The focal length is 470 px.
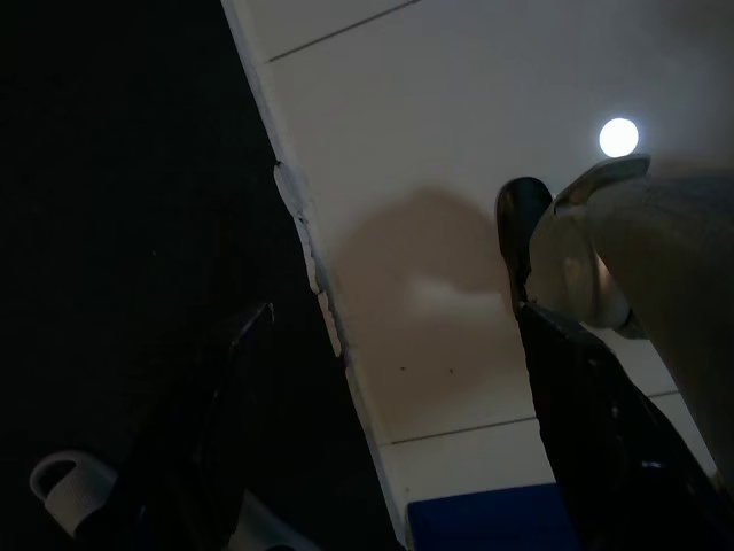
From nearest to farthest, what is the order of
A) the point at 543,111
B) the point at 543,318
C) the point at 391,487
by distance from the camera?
the point at 543,318 → the point at 543,111 → the point at 391,487

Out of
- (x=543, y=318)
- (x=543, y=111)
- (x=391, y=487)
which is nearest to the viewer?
(x=543, y=318)

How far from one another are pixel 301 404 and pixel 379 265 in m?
0.239

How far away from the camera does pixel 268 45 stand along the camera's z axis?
588 millimetres

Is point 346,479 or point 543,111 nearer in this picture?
point 543,111

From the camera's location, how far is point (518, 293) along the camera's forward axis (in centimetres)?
59.7

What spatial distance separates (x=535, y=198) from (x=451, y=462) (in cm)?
39.6

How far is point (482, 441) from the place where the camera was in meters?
0.673

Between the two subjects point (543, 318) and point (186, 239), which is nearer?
point (543, 318)

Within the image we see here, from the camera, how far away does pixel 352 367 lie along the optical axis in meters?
0.666

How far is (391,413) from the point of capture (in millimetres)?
677

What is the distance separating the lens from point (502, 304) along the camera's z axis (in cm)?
62.2

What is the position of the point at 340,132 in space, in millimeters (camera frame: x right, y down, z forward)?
(-41, -186, 599)

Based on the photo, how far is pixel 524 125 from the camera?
0.565m

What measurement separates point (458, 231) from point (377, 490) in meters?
0.408

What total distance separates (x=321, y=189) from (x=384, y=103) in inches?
5.34

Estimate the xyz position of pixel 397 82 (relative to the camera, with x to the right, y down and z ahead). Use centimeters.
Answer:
(3.2, -24.2, 57.8)

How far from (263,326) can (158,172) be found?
0.612m

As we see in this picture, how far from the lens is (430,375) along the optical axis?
657mm

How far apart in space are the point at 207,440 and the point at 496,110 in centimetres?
57.2

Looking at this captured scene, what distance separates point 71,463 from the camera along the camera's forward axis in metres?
0.759

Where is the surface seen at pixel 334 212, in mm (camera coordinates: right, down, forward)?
(-50, -85, 621)
